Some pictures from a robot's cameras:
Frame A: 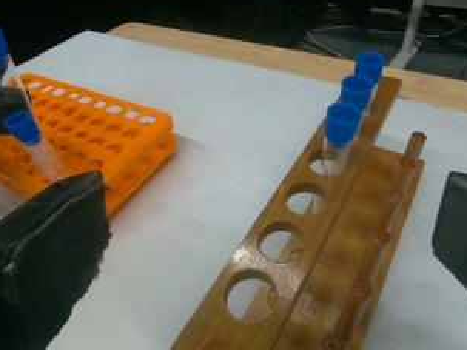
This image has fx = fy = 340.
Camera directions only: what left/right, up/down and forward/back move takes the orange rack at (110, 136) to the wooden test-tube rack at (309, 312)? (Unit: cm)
15.7cm right; 11.5cm down; 9.6cm back
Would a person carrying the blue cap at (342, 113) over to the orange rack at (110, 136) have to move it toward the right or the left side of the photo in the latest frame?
left
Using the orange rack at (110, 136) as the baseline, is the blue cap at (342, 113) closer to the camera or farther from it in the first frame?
closer
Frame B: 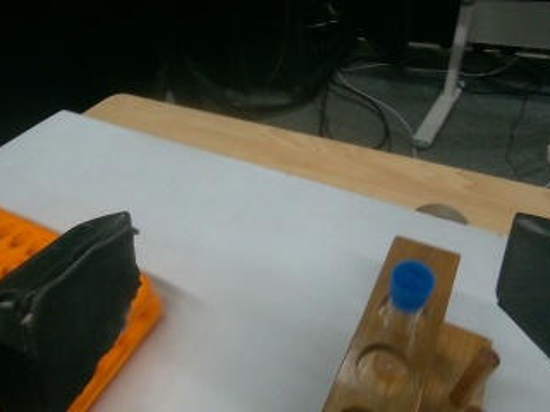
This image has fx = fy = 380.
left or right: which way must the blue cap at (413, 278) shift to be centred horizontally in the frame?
left
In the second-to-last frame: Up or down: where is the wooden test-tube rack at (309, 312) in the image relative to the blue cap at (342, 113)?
down
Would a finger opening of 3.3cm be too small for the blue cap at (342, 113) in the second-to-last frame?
no
